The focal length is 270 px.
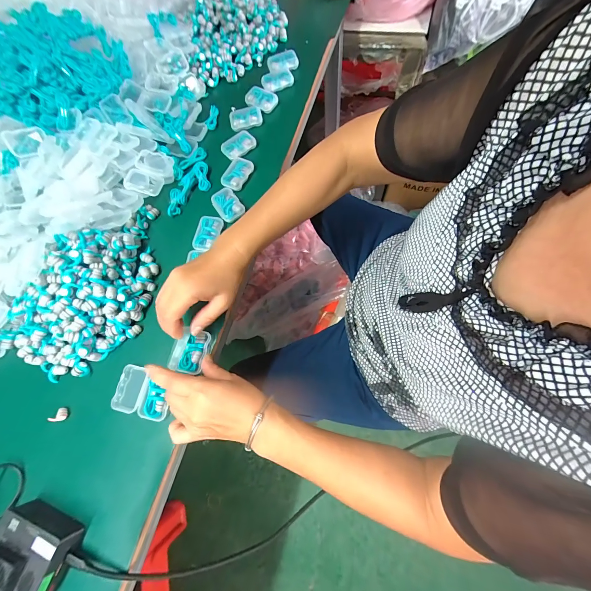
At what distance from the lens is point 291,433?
0.953ft

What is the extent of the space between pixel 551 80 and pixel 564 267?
0.407 ft

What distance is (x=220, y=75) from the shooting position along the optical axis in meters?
0.543

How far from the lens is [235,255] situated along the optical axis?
0.326 meters

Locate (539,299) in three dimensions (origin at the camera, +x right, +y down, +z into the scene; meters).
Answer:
(0.161, 0.003, 0.181)

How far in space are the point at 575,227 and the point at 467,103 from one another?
5.24 inches

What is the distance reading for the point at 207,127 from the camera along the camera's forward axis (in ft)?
1.650

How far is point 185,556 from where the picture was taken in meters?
0.906

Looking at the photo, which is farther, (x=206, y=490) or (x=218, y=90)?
(x=206, y=490)

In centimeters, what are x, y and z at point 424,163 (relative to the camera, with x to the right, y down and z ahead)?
(13.0, -13.2, 27.6)

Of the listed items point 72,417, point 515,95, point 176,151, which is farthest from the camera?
point 176,151

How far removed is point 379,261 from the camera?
0.447 meters

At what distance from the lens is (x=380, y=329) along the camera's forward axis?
15.07 inches

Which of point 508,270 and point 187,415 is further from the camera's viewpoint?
point 187,415

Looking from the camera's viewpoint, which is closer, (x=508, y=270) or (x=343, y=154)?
(x=508, y=270)

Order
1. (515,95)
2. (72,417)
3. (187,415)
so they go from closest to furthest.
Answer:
(515,95) → (187,415) → (72,417)

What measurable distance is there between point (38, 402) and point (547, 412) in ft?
1.781

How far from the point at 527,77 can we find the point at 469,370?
220 mm

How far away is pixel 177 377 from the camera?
0.293 m

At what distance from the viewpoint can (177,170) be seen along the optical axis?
18.29 inches

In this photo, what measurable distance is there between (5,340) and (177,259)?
25.5 centimetres

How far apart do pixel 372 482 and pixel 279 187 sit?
335 mm

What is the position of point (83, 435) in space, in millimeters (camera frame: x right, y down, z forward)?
(-272, 179, 351)
